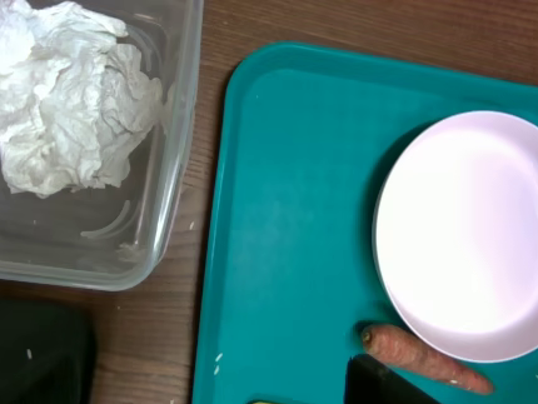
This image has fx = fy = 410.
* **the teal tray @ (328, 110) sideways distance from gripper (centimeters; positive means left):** -8.5
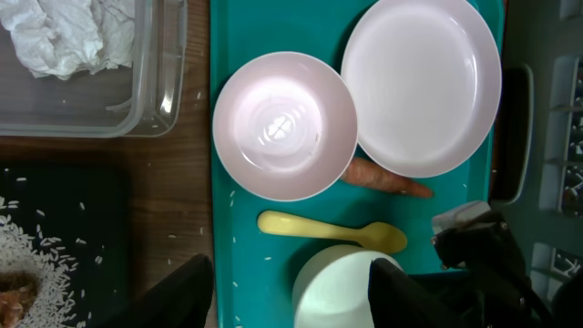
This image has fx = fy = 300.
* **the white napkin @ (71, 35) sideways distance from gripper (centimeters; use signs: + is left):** 15.1
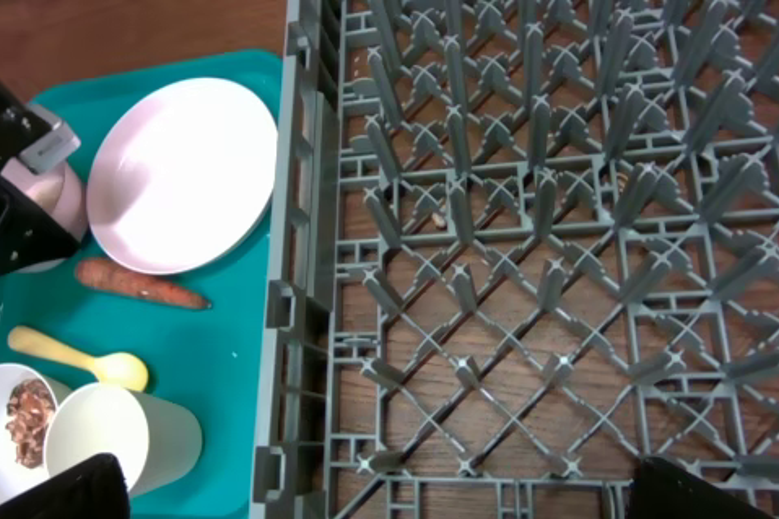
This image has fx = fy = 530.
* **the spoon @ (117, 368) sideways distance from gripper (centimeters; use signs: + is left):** 20.9
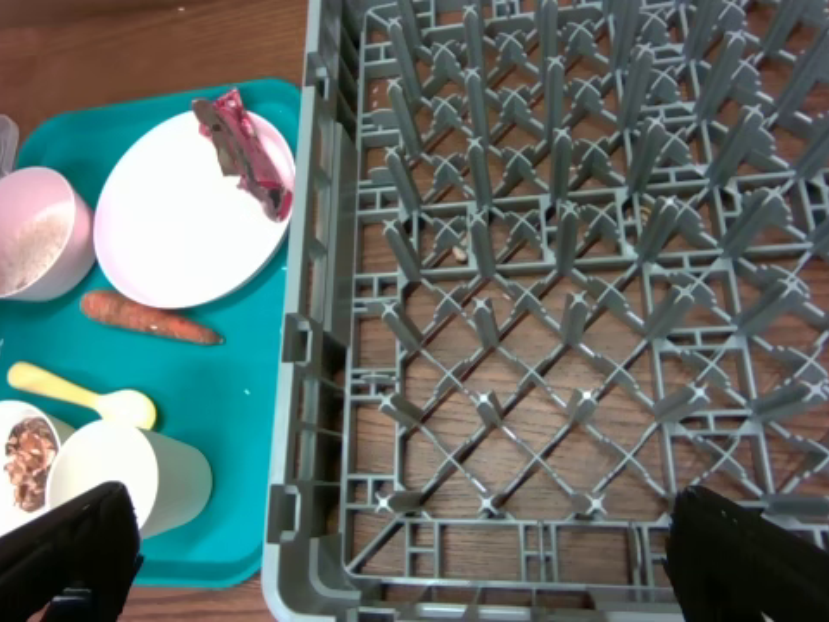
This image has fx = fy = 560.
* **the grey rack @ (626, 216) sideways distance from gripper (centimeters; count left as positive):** -15.6
